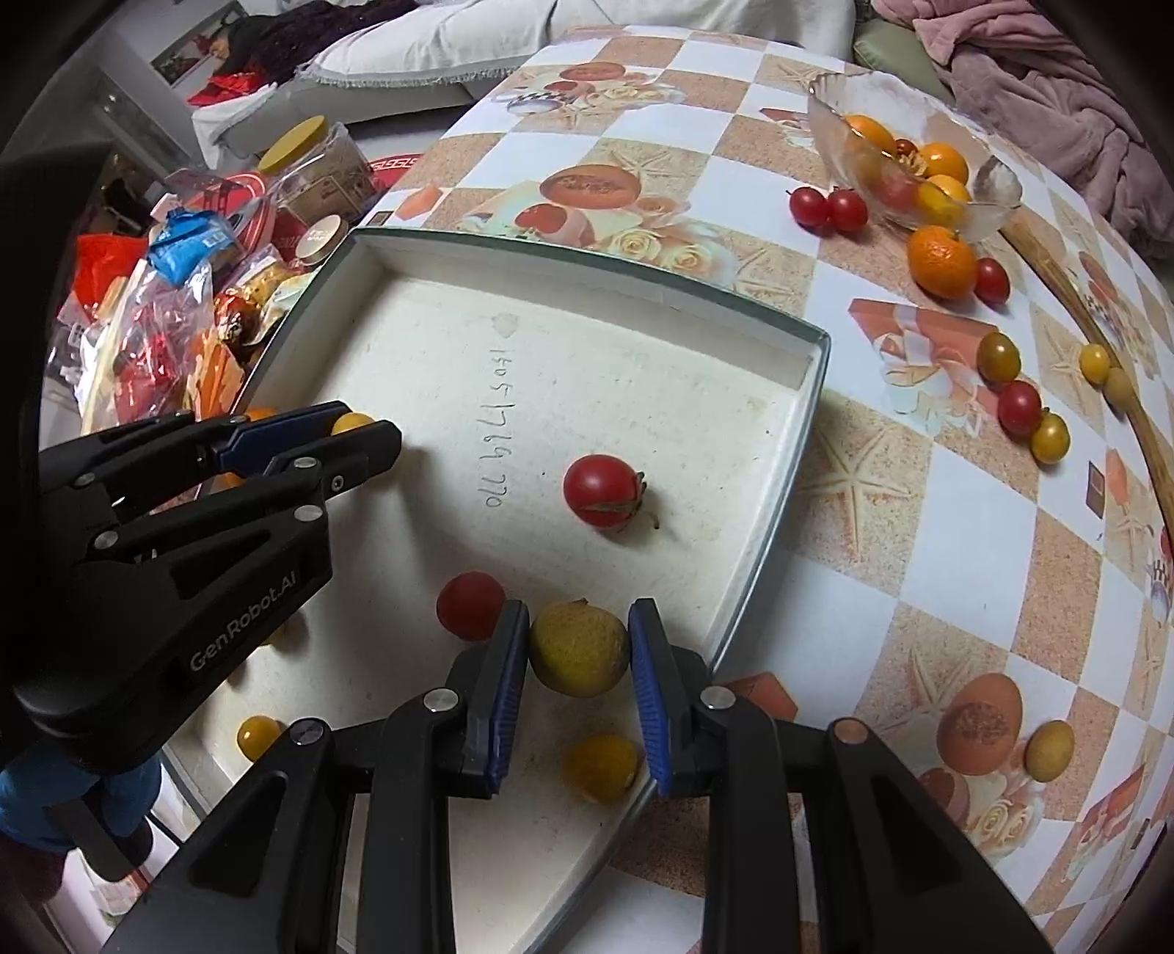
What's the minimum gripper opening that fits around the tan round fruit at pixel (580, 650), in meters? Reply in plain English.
Measured across, the tan round fruit at pixel (580, 650) comes to 0.027 m.

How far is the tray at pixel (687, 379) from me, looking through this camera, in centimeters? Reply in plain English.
From the viewpoint of this photo, the tray at pixel (687, 379) is 15.3 cm away.

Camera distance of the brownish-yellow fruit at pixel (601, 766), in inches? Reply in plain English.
The camera is separated from the brownish-yellow fruit at pixel (601, 766) by 4.5 in.

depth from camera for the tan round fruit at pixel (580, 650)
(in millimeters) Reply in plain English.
The range from the camera to the tan round fruit at pixel (580, 650) is 108 mm.

